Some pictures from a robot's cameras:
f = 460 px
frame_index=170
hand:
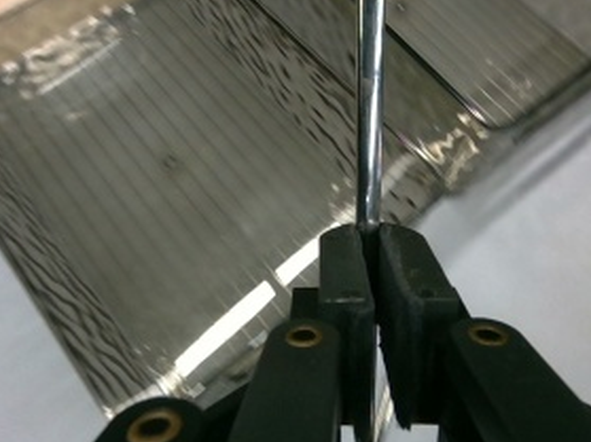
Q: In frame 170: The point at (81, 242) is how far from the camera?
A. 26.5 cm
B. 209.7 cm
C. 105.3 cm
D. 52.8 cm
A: A. 26.5 cm
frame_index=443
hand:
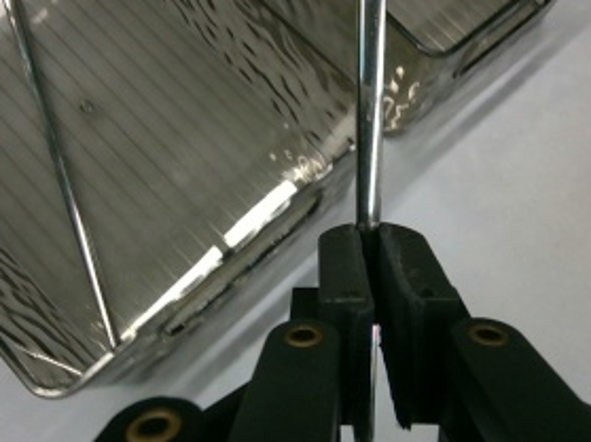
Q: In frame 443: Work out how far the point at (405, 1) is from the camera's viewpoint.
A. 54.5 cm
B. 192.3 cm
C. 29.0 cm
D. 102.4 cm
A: C. 29.0 cm
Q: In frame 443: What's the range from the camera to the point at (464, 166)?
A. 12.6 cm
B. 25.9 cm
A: B. 25.9 cm
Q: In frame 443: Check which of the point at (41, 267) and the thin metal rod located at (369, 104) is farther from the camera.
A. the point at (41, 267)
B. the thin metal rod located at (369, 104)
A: A. the point at (41, 267)
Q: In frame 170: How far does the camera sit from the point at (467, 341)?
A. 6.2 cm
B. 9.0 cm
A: A. 6.2 cm
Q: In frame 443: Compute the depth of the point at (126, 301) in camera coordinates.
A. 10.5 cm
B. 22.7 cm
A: B. 22.7 cm
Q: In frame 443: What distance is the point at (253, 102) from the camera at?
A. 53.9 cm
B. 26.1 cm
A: B. 26.1 cm
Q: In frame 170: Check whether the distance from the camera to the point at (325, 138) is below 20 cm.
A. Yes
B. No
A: B. No
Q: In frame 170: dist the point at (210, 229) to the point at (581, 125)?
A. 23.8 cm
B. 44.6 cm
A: A. 23.8 cm
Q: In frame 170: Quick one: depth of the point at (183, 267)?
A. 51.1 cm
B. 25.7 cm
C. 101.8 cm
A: B. 25.7 cm
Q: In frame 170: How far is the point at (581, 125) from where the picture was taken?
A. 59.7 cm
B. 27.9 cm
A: B. 27.9 cm
